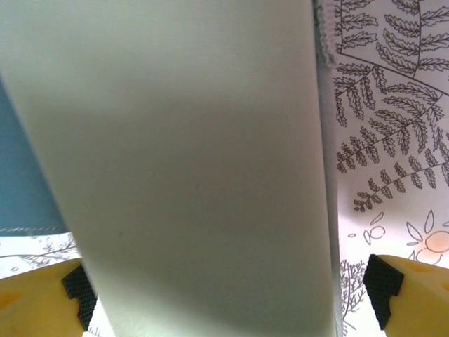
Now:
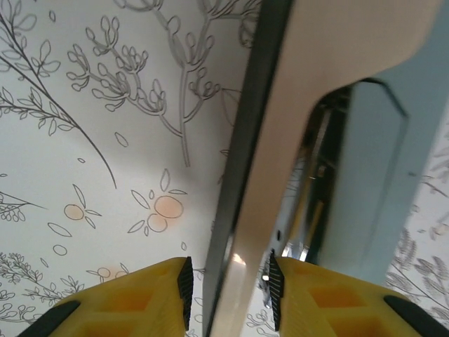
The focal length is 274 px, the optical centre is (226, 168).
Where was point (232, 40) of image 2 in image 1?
out of view
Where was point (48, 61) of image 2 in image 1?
out of view
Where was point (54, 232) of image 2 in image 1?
out of view
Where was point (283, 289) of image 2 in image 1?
on the gripper
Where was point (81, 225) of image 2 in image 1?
out of view
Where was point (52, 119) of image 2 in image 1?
out of view
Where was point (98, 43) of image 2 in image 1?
out of view
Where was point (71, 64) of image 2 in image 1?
out of view
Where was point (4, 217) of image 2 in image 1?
out of view
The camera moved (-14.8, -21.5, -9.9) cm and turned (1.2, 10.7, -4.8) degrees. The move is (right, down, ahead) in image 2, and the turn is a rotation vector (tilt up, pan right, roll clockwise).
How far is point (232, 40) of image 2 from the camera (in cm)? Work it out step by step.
Match in image 1: out of view, so can't triangulate
Depth: about 9.9 cm
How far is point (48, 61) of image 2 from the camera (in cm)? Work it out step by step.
Match in image 1: out of view, so can't triangulate
Depth: about 9.9 cm
